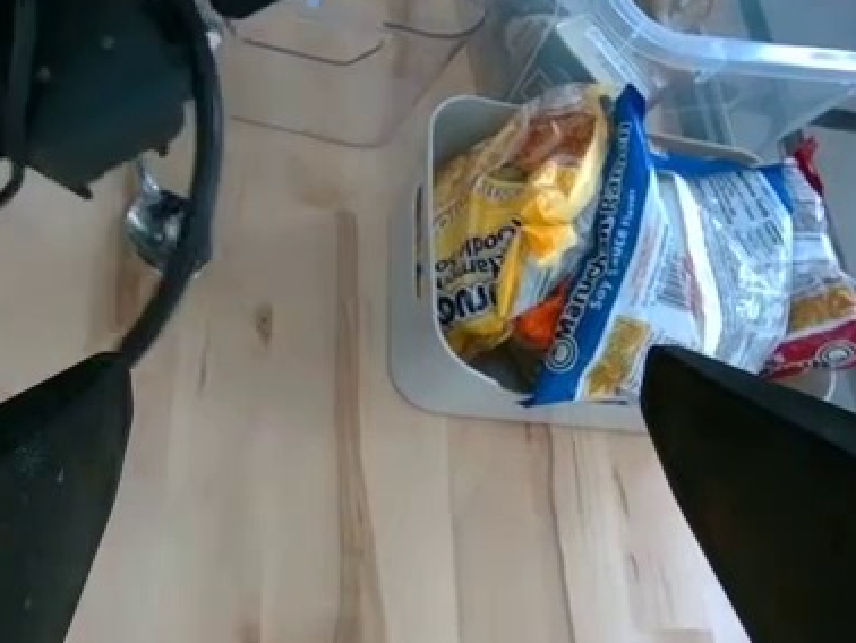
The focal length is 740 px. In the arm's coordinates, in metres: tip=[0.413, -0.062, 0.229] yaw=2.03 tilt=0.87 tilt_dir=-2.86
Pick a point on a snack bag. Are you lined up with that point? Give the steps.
Snack bag: pixel (517, 186)
Spot straight below the gripper: (244, 563)
Offset right in the image ≈ 0.095 m
Offset up in the image ≈ 0.140 m
Image right, in the arm's axes = (cos(yaw), sin(yaw)) = (cos(2.03), sin(2.03)) = (-0.443, 0.896)
Image up, in the arm's axes = (-sin(yaw), cos(yaw)) = (-0.896, -0.443)
Move = offset right × image right + offset up × image up = 0.095 × (-0.443, 0.896) + 0.140 × (-0.896, -0.443) = (-0.168, 0.023) m
Goal = tip + move = (0.413, -0.062) + (-0.168, 0.023) = (0.245, -0.039) m
Distance to move = √((-0.168)² + 0.023²) = 0.170 m
Lined up (within 0.02 m)? 0.170 ≥ 0.02, so no
